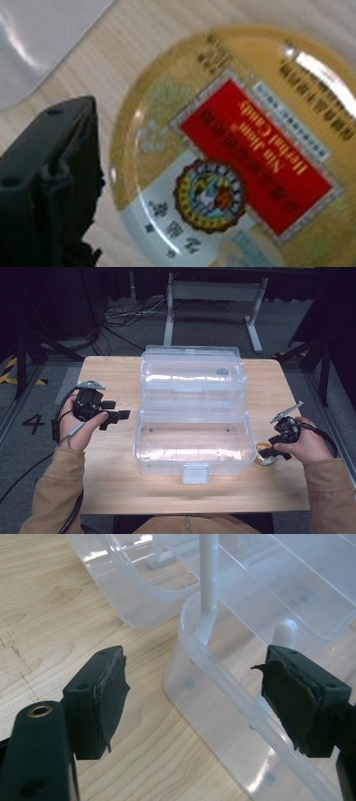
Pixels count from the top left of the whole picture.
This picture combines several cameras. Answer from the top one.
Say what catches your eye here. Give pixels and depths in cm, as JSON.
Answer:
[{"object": "red label", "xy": [258, 156], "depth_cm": 11.4}]

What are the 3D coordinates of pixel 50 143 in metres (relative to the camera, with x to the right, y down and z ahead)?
(-0.021, 0.001, 0.080)

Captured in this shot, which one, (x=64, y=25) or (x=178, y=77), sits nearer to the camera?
(x=178, y=77)

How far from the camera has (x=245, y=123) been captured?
0.115 metres

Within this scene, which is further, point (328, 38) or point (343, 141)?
point (328, 38)

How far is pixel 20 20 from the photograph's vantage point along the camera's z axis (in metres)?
0.155

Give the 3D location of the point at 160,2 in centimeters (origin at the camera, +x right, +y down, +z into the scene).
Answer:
(-0.5, -4.0, 14.5)

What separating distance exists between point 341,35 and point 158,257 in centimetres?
7.9

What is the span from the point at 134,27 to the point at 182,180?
0.055 metres

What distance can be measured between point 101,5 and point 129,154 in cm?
5.4

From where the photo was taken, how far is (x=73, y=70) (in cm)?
15.1

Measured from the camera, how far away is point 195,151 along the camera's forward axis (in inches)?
4.63

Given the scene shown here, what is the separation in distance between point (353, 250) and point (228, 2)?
0.252ft

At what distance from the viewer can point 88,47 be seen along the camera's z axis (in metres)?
0.150

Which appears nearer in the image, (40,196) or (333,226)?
(40,196)

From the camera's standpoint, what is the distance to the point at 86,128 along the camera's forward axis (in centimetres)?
9.2

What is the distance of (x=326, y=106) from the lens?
4.38 inches

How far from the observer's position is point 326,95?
0.365 feet
